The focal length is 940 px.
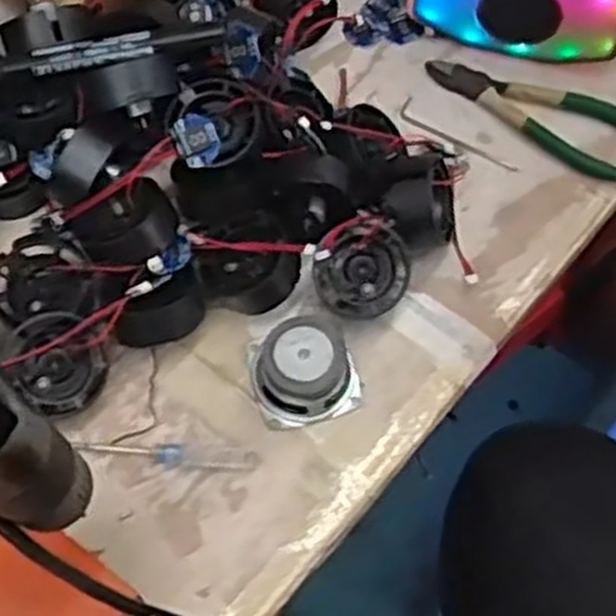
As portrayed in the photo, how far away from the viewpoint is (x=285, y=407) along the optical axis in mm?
505

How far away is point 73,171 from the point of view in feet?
1.712

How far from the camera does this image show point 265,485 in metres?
0.489

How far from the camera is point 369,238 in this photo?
0.520 metres

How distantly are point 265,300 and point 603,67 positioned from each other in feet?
0.940

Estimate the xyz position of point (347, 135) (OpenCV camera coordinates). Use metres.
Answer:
(0.022, -0.099, 0.533)

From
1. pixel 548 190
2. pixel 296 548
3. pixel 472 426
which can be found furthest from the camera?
pixel 472 426

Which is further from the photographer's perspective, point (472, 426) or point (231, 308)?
point (472, 426)

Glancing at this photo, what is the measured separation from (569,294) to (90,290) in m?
0.857

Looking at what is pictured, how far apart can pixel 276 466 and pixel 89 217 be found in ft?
0.570

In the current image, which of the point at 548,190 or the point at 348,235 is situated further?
the point at 548,190

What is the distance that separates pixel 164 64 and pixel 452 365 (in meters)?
0.232

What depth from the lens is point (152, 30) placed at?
20.38 inches

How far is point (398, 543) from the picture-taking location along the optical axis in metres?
1.196

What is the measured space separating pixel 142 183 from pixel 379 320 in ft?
0.505

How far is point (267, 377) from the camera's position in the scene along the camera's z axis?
493 millimetres

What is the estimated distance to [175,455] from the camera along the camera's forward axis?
0.495 m

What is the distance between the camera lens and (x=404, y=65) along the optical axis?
0.622 metres

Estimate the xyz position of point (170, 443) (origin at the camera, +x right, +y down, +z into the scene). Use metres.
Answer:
(-0.072, 0.071, 0.501)

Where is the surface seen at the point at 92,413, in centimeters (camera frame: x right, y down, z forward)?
(-11.6, 5.6, 51.0)

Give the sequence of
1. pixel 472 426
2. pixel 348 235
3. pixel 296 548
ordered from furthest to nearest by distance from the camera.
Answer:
pixel 472 426 → pixel 348 235 → pixel 296 548

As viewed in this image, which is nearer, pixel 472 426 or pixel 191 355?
pixel 191 355

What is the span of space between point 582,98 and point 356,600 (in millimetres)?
751
